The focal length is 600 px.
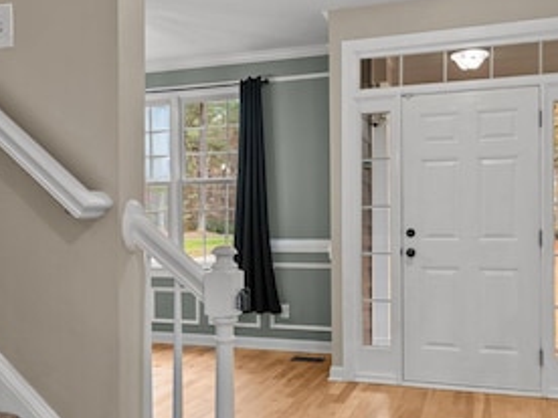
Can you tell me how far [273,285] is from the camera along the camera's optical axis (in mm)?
5004

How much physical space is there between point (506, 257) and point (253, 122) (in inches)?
93.6

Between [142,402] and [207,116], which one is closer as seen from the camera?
[142,402]

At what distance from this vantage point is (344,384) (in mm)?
3981

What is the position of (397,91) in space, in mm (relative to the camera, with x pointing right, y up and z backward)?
(803, 783, -4003)

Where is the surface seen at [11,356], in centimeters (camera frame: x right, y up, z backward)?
(-72, -40, -164)

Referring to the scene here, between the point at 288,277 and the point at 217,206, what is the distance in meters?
0.96

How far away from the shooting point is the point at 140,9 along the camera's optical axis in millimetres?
1634

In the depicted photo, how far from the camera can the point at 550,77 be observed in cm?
364

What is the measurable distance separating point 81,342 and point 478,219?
2874 mm

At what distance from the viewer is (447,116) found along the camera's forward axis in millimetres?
3876

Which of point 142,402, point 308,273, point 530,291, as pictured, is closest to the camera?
point 142,402

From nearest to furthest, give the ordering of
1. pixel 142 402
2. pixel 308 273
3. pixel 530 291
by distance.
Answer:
1. pixel 142 402
2. pixel 530 291
3. pixel 308 273

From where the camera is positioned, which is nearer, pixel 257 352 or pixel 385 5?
pixel 385 5

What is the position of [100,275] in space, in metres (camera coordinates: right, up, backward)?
(-0.45, -0.17, -1.54)

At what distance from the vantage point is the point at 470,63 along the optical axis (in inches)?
152

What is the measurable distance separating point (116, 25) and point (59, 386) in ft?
3.11

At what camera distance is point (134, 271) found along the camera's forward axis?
1.58 metres

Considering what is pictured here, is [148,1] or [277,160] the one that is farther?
[277,160]

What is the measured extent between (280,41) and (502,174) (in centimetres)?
216

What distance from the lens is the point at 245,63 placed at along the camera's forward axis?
207 inches

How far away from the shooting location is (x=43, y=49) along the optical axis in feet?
5.36

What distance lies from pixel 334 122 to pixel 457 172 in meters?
0.92
